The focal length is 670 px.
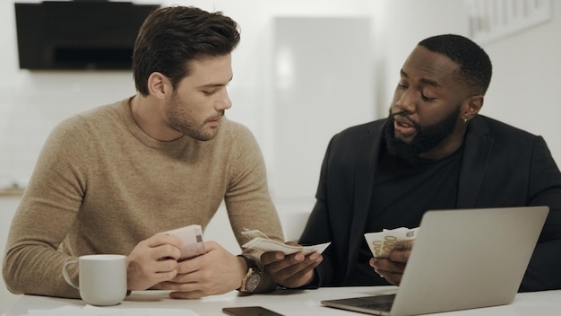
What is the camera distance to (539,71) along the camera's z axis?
97.6 inches

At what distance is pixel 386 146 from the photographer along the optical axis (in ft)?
6.61

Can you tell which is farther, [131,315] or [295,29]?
[295,29]

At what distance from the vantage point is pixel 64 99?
4.42 meters

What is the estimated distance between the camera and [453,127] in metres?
2.01

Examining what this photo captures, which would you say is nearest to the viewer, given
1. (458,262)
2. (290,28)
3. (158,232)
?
(458,262)

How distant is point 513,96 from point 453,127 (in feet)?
2.76

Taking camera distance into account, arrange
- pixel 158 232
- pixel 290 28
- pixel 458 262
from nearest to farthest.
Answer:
pixel 458 262
pixel 158 232
pixel 290 28

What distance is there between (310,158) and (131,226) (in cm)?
267

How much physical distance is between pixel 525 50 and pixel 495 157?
88 centimetres

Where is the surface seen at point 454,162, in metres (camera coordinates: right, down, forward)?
(0.52, 0.01, 2.00)

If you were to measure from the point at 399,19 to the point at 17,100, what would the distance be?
254 centimetres

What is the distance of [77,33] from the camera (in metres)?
4.30

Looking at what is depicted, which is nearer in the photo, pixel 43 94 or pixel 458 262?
pixel 458 262

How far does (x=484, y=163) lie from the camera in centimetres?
189

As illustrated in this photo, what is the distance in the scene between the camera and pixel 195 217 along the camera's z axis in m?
1.88

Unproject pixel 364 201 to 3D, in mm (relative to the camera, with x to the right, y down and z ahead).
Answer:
(240, 125, 1912)

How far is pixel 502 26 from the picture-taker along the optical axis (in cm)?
276

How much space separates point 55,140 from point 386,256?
0.89 meters

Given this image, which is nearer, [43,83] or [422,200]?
[422,200]

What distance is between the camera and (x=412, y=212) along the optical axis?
6.44 ft

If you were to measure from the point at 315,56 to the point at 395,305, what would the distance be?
336 cm

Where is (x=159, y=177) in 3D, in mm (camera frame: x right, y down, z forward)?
(-332, 53, 1824)
